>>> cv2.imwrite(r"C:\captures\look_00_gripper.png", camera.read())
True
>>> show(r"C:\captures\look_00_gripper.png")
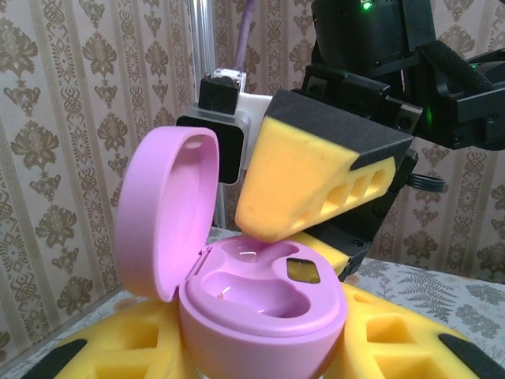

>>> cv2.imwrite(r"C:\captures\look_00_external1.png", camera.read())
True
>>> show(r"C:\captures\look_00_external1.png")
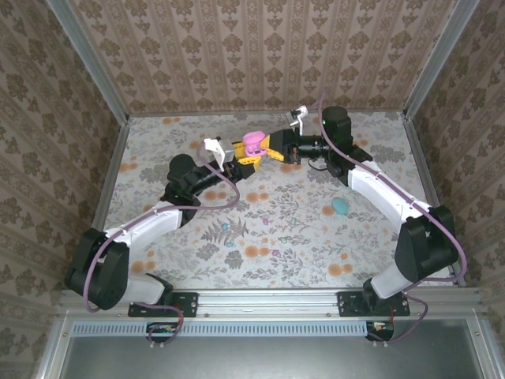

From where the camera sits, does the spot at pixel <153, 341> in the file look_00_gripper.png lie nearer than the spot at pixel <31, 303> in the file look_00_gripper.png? yes
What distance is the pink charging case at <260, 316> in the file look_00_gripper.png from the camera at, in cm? 7 cm
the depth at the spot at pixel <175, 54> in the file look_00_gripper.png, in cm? 71 cm
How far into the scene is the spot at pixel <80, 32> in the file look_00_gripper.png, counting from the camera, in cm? 51 cm
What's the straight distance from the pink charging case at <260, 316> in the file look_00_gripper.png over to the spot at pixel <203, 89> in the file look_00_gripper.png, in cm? 14 cm
